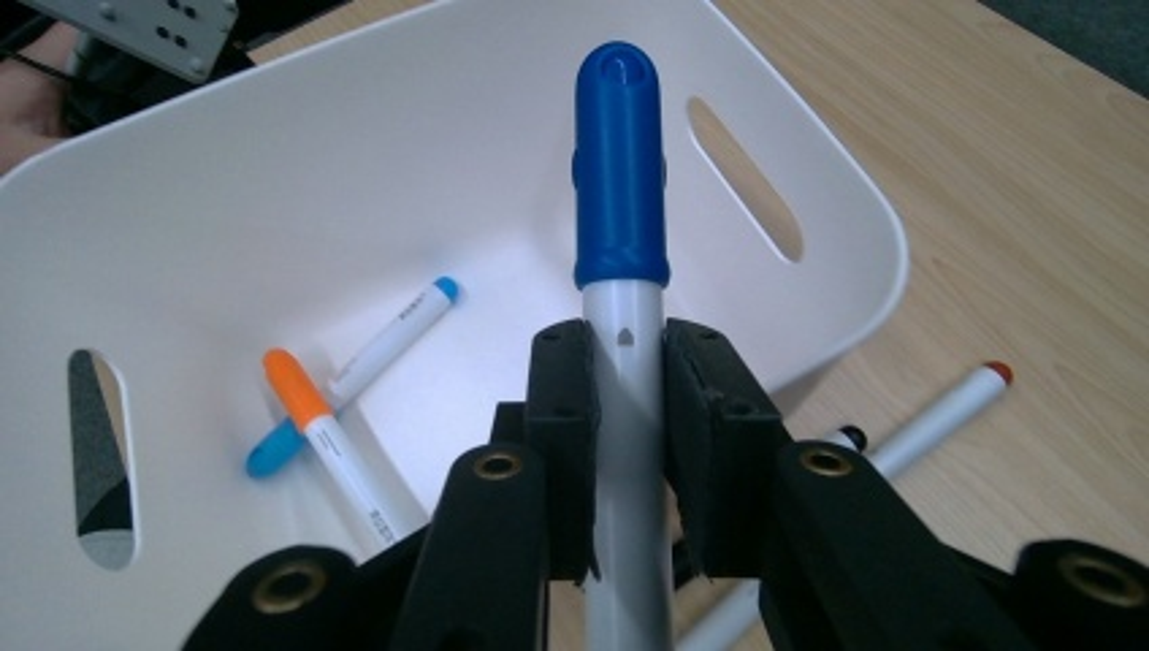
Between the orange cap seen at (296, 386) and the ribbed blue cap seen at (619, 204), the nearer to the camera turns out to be the ribbed blue cap.
